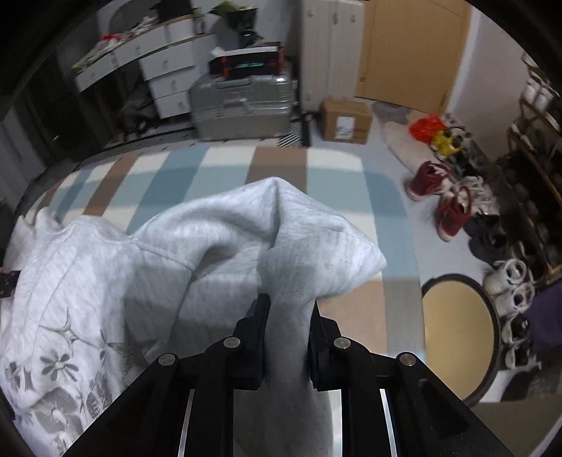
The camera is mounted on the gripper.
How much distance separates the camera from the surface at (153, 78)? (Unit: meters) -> about 0.771 m
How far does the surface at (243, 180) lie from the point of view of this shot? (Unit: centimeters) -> about 21.3 cm
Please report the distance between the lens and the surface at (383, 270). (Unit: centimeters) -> about 15.5 cm
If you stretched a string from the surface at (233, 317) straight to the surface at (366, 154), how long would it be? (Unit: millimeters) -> about 961 mm
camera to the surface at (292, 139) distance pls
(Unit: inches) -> about 36.8 in
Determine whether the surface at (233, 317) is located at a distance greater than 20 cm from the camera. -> no
